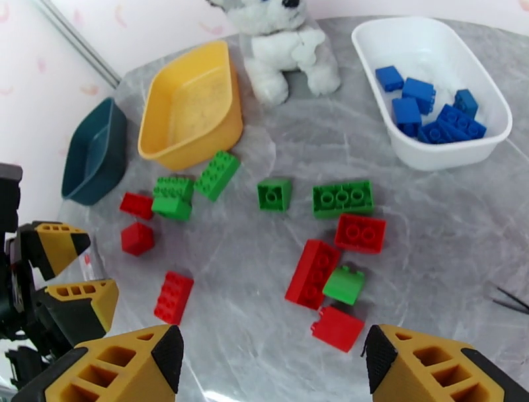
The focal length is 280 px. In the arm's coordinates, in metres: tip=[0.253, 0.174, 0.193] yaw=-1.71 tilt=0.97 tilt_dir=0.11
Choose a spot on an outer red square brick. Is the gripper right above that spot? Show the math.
Outer red square brick: pixel (337, 326)
Going straight down, the gripper lands at: (334, 330)
Offset right in the image: about 0.003 m
Offset up in the image: about 0.003 m
Image right, in the arm's axes = (cos(yaw), sin(yaw)) = (cos(-1.71), sin(-1.71)) = (-0.139, -0.990)
Image up, in the arm's axes = (-sin(yaw), cos(yaw)) = (0.990, -0.139)
Move = offset right * image right + offset up * image up = 0.003 * (-0.139, -0.990) + 0.003 * (0.990, -0.139) = (0.003, -0.003) m
Target = tip + move = (0.253, 0.174) + (0.003, -0.003) = (0.256, 0.171) m
Length of the move = sqrt(0.003^2 + (-0.003)^2) = 0.004 m
Lined up (within 0.02 m)? 0.004 < 0.02, so yes
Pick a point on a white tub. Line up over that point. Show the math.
White tub: pixel (430, 155)
Going straight down, the gripper lands at: (334, 330)
Offset right in the image: about 0.113 m
Offset up in the image: about 0.148 m
Image right, in the arm's axes = (cos(yaw), sin(yaw)) = (cos(-1.71), sin(-1.71)) = (-0.139, -0.990)
Image up, in the arm's axes = (-sin(yaw), cos(yaw)) = (0.990, -0.139)
Move = offset right * image right + offset up * image up = 0.113 * (-0.139, -0.990) + 0.148 * (0.990, -0.139) = (0.131, -0.132) m
Target = tip + move = (0.253, 0.174) + (0.131, -0.132) = (0.384, 0.042) m
Length of the move = sqrt(0.131^2 + (-0.132)^2) = 0.186 m
Lined up before moving (within 0.02 m)? 0.186 >= 0.02, so no
